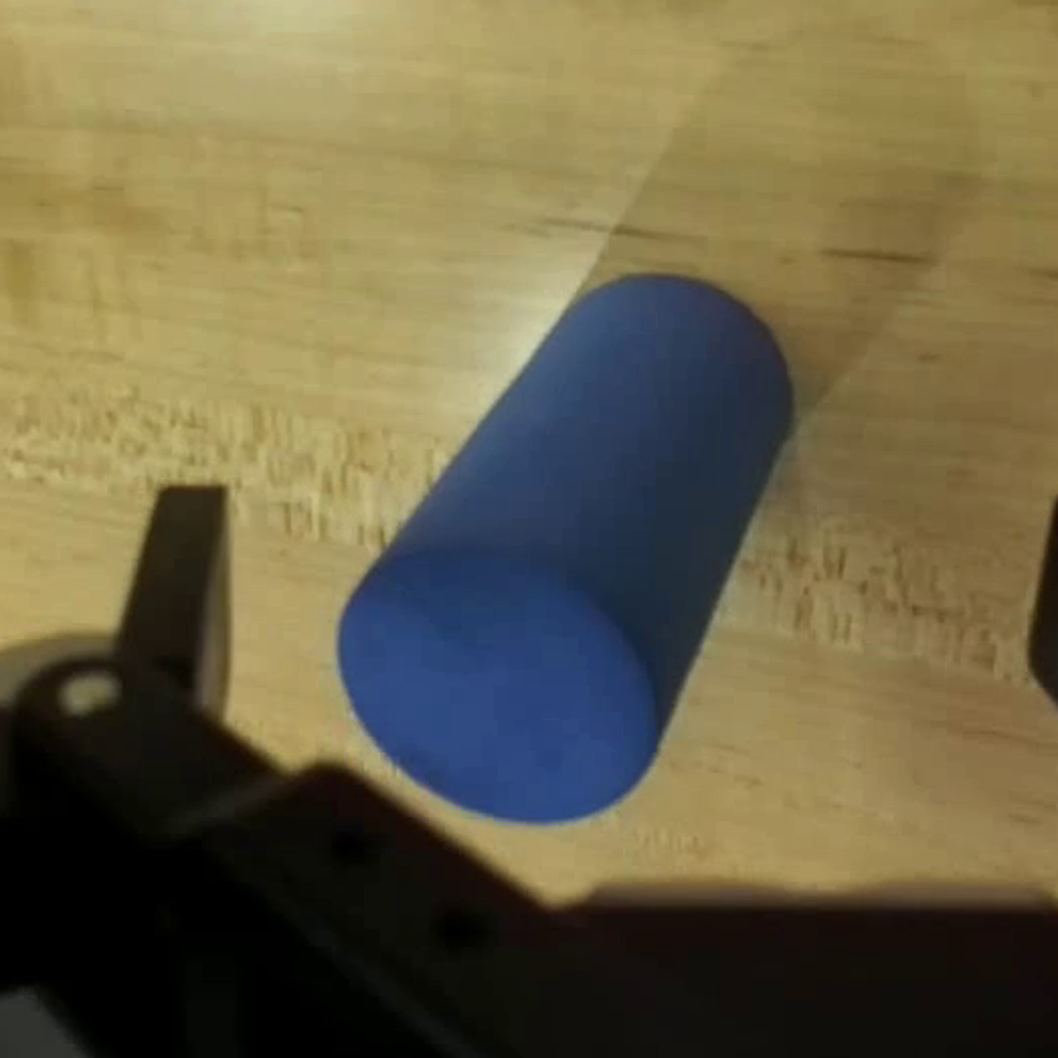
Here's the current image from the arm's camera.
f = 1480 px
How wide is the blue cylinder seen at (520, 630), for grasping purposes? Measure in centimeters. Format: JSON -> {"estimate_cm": 3.4}
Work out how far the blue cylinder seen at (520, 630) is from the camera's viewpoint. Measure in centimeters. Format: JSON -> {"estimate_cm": 15.4}
